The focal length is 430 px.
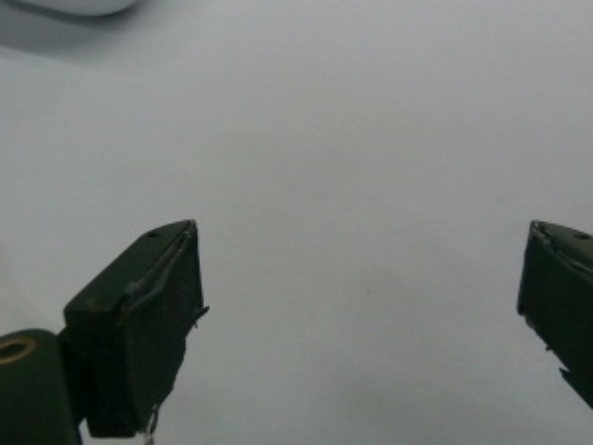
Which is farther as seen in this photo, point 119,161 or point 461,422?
point 119,161

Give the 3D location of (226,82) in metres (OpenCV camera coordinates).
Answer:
(-0.038, -0.077, 0.236)

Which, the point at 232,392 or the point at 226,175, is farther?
the point at 226,175

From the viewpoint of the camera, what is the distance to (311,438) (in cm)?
14.2

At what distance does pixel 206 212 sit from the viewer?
19.0 cm

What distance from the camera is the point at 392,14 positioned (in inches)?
10.61

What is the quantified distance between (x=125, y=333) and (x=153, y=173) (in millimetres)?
148

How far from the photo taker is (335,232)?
184 millimetres

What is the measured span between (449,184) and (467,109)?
0.176ft

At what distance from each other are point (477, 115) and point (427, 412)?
0.496 ft

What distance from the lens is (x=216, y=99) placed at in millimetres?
229

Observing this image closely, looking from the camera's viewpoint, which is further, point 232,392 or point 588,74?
point 588,74

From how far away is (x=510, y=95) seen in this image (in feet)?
0.746

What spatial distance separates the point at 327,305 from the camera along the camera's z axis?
0.167 m

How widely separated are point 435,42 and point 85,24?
21.1cm

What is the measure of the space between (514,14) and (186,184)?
0.772ft

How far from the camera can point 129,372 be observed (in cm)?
6.7

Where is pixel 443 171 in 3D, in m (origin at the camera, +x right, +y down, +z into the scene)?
(0.070, -0.025, 0.201)

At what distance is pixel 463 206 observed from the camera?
0.623 ft

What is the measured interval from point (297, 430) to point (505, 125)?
17.6 centimetres

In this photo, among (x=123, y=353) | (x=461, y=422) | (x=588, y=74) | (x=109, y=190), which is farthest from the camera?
(x=588, y=74)

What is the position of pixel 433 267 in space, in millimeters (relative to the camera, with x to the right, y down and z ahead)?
(57, 19, 174)

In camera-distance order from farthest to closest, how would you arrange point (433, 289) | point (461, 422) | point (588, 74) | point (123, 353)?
1. point (588, 74)
2. point (433, 289)
3. point (461, 422)
4. point (123, 353)
